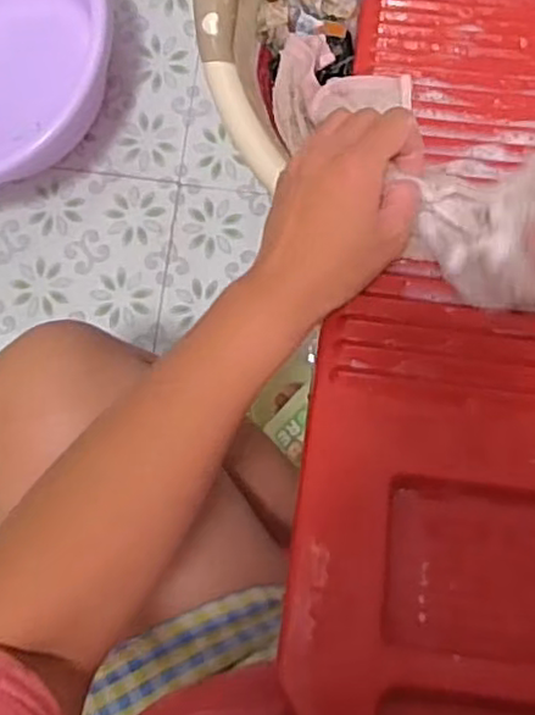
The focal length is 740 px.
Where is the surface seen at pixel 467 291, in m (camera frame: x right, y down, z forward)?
(0.109, -0.036, 0.398)

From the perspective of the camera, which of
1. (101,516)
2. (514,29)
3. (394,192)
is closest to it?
(101,516)

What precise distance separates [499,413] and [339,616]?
128mm

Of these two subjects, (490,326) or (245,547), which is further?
(245,547)

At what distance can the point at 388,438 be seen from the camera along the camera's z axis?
1.265ft

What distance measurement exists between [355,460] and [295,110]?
0.882 ft

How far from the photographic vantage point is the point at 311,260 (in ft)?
1.227

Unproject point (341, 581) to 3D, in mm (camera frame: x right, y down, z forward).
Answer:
(35, 102, 361)

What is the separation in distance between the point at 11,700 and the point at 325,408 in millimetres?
184

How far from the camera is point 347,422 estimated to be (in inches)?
15.30

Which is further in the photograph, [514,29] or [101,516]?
[514,29]

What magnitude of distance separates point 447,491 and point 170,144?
0.668 meters

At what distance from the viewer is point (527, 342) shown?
40.6cm

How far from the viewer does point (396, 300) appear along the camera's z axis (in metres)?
0.415

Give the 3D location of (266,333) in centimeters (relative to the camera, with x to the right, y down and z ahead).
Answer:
(0.0, -1.2, 37.7)

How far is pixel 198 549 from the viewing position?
0.527m

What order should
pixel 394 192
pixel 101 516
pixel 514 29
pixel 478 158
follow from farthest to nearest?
pixel 514 29 → pixel 478 158 → pixel 394 192 → pixel 101 516

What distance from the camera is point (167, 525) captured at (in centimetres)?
36.4

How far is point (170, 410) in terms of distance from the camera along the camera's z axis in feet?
1.196

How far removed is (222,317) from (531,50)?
1.028ft

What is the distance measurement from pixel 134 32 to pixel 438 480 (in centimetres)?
75.8

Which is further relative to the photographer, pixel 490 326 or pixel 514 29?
pixel 514 29

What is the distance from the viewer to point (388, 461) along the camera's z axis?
381 millimetres
